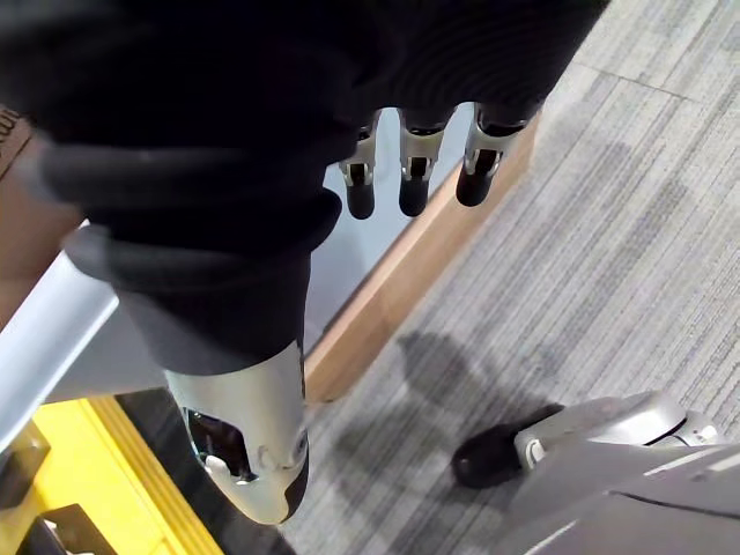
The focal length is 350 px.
Looking at the floor at (602,266) and the point at (443,214), what sits nearer the lens is the point at (443,214).
The distance from the camera to the point at (271,333) is 63mm.
Measured from the camera, the closer of the point at (378,315) and the point at (427,306) is the point at (378,315).
The depth of the point at (487,498) is 515mm.
Relative to the camera, the point at (652,349) sits at a depth of 490mm.
